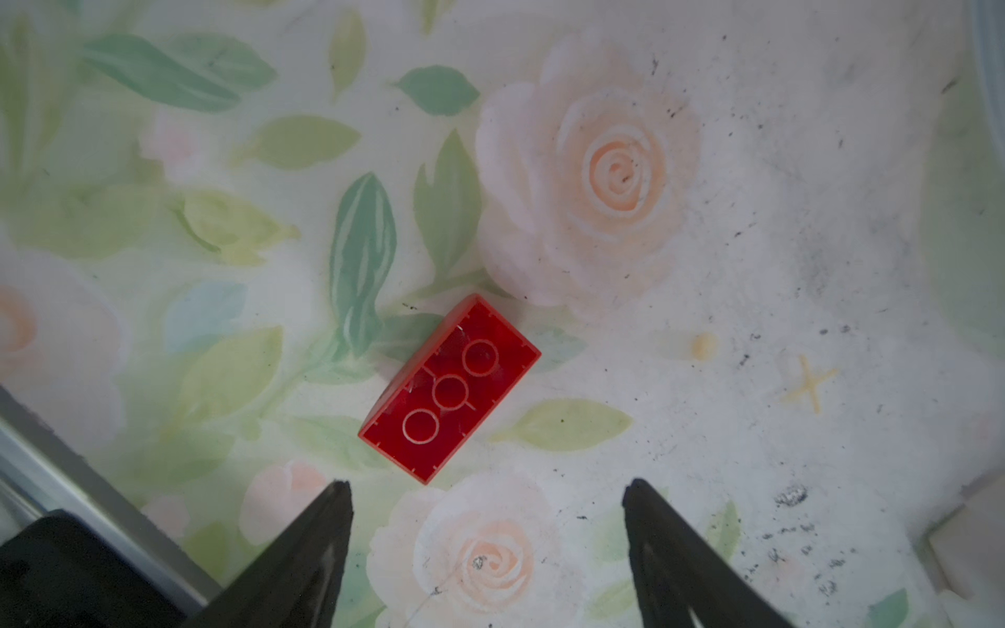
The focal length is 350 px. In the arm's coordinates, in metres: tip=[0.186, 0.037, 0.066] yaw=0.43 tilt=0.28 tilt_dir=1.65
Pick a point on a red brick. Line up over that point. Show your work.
Red brick: pixel (450, 389)
Where the gripper would land: (483, 432)
Offset right in the image ≈ -0.011 m
Offset up in the image ≈ 0.016 m
Image right, in the arm's axes = (cos(yaw), sin(yaw)) = (cos(0.43), sin(0.43)) = (0.909, 0.417)
Image up, in the arm's axes = (-sin(yaw), cos(yaw)) = (-0.417, 0.909)
Move = offset right × image right + offset up × image up = -0.011 × (0.909, 0.417) + 0.016 × (-0.417, 0.909) = (-0.017, 0.010) m
Target = tip + move = (0.186, 0.037) + (-0.017, 0.010) = (0.169, 0.047) m
Length of the move = √((-0.017)² + 0.010²) = 0.01972 m
Lined up already (within 0.02 m)? 0.01972 < 0.02, so yes
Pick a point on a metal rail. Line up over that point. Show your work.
Metal rail: pixel (81, 472)
Where the gripper would land: (483, 432)
Offset right in the image ≈ -0.155 m
Offset up in the image ≈ -0.018 m
Image right, in the arm's axes = (cos(yaw), sin(yaw)) = (cos(0.43), sin(0.43)) = (0.909, 0.417)
Image up, in the arm's axes = (-sin(yaw), cos(yaw)) = (-0.417, 0.909)
Move = offset right × image right + offset up × image up = -0.155 × (0.909, 0.417) + (-0.018) × (-0.417, 0.909) = (-0.133, -0.081) m
Target = tip + move = (0.186, 0.037) + (-0.133, -0.081) = (0.053, -0.044) m
Length of the move = √((-0.133)² + (-0.081)²) = 0.156 m
Lined up already (within 0.02 m)? 0.156 ≥ 0.02, so no
